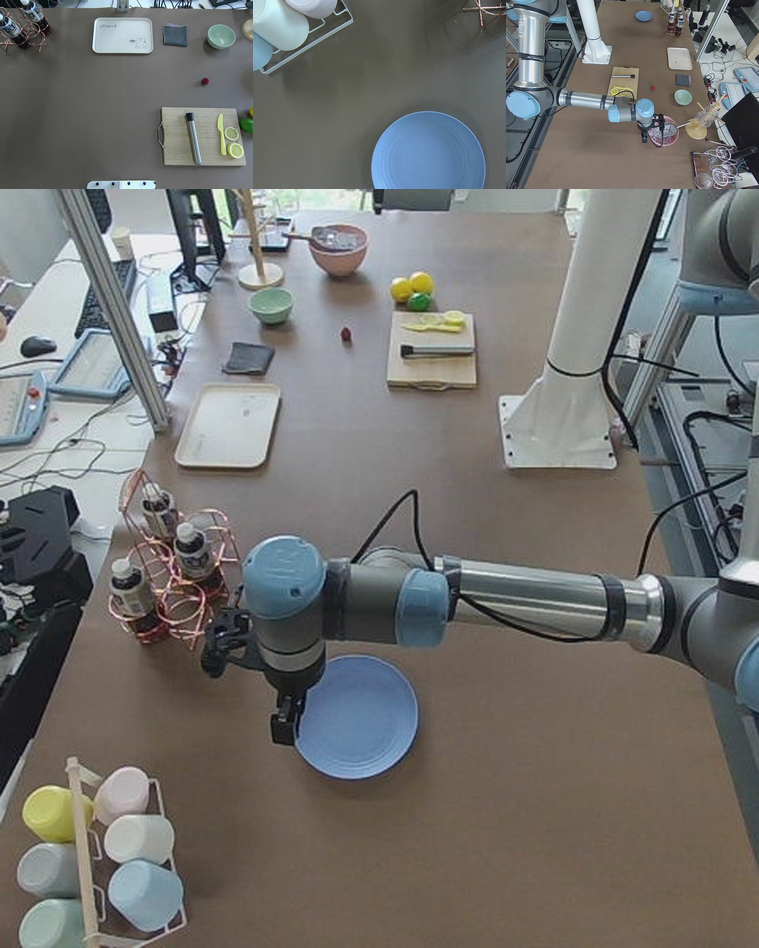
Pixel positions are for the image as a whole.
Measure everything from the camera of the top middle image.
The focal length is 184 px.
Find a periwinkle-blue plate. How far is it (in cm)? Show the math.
Pixel: (429, 152)
Opposite edges: (374, 150), (482, 150)
Span in pixels = 482 - 374 = 108 px
True span ≈ 21.9 cm
Depth = focal length · true span / span in pixels = 184 · 21.9 / 108 = 37.3 cm
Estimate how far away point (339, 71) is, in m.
0.404
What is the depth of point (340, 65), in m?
0.405
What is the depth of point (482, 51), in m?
0.401
